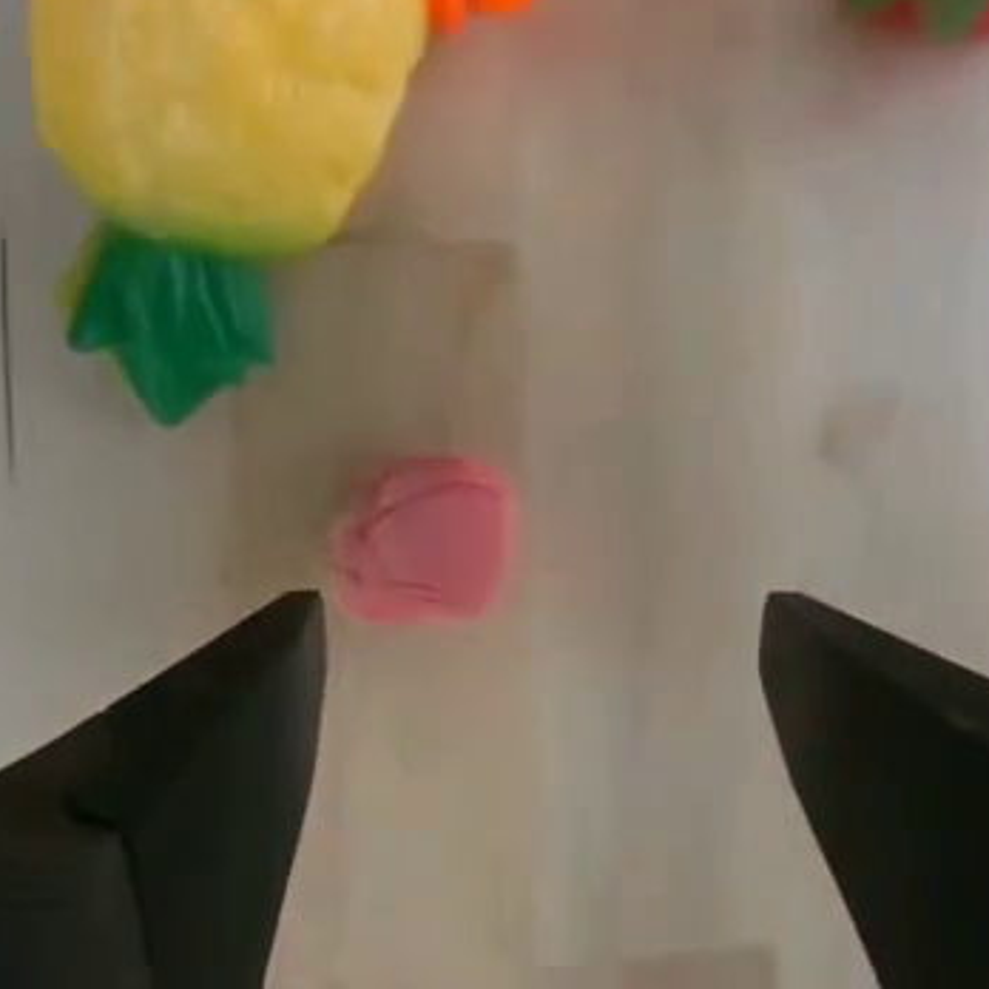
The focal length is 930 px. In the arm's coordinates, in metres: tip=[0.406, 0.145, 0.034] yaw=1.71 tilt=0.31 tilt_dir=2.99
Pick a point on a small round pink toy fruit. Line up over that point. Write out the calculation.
Small round pink toy fruit: at (424, 535)
Where the gripper would land: (523, 573)
Error right in the image ~ -0.016 m
Error up in the image ~ 0.007 m
Image right, in the arm's axes = (cos(yaw), sin(yaw)) = (cos(1.71), sin(1.71)) = (-0.139, 0.990)
Image up, in the arm's axes = (-sin(yaw), cos(yaw)) = (-0.990, -0.139)
Move = error right * image right + error up * image up = -0.016 * (-0.139, 0.990) + 0.007 * (-0.990, -0.139) = (-0.005, -0.017) m
Target = tip + move = (0.406, 0.145) + (-0.005, -0.017) = (0.401, 0.128) m
Length of the move = sqrt((-0.005)**2 + (-0.017)**2) = 0.018 m
Lined up before moving (within 0.02 m)? 0.018 < 0.02, so yes
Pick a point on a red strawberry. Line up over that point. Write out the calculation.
Red strawberry: at (962, 18)
Where the gripper would land: (523, 573)
Error right in the image ~ 0.060 m
Error up in the image ~ 0.081 m
Image right, in the arm's axes = (cos(yaw), sin(yaw)) = (cos(1.71), sin(1.71)) = (-0.139, 0.990)
Image up, in the arm's axes = (-sin(yaw), cos(yaw)) = (-0.990, -0.139)
Move = error right * image right + error up * image up = 0.060 * (-0.139, 0.990) + 0.081 * (-0.990, -0.139) = (-0.089, 0.048) m
Target = tip + move = (0.406, 0.145) + (-0.089, 0.048) = (0.317, 0.193) m
Length of the move = sqrt((-0.089)**2 + 0.048**2) = 0.101 m
Lined up before moving (within 0.02 m)? 0.101 >= 0.02, so no
